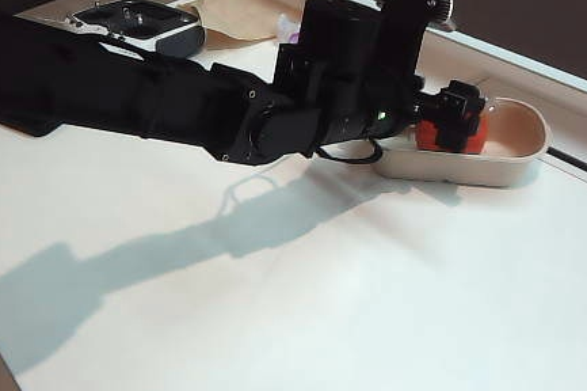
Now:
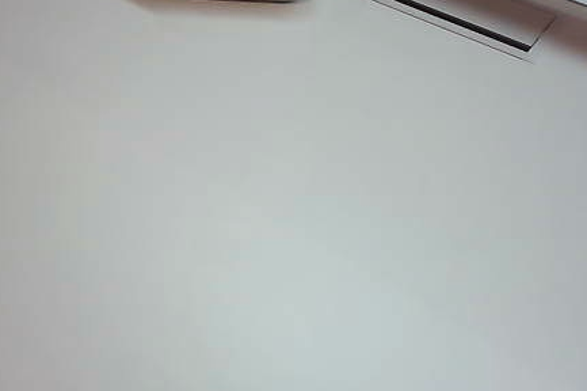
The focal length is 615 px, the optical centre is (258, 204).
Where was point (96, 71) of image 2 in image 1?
[310, 262]
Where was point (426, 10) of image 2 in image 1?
out of view
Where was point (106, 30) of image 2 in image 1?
[320, 215]
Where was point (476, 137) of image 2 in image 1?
out of view
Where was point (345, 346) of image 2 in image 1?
out of view
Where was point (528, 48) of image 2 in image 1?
out of view
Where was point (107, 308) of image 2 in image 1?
out of view
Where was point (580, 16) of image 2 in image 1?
out of view
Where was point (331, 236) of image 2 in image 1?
out of view
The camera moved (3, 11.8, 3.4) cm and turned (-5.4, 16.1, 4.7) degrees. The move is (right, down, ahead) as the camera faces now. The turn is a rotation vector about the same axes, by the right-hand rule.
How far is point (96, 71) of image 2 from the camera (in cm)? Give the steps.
Same point in image 1: (310, 262)
Lens distortion: small
Corrected for the turn = (310, 262) rotated by (5.4, -16.1, -4.7) degrees = (138, 207)
Parallax in y = 207 − 71 = 136 px
Pixels from centre = 207 − 204 = 3 px
Depth = (focal length × move down − pixels from centre × move ahead) ÷ parallax = (615 × 11.8 − 3 × 3.4) ÷ 136 = (7257 − 10.2) ÷ 136 = 7246.8 ÷ 136 = 53.3 cm
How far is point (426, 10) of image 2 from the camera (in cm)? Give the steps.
Same point in image 1: out of view, so can't triangulate
Estimated depth ≈ 65.5 cm
